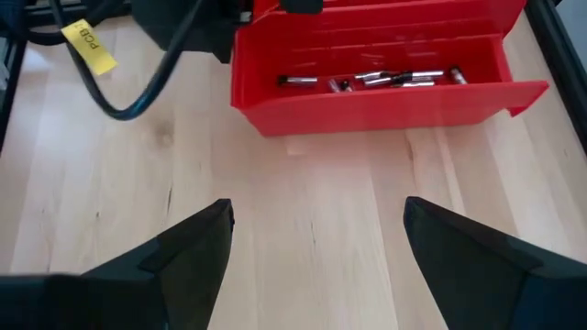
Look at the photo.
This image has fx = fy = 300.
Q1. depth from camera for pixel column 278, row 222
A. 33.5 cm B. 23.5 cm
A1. A

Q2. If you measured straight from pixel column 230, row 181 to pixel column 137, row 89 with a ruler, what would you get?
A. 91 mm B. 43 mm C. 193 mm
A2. C

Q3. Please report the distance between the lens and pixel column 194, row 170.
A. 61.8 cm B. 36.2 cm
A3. B

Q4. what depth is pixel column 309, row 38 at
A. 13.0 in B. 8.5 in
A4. A

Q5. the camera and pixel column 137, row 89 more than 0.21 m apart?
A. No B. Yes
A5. B

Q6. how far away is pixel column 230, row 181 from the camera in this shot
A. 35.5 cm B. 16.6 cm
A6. A

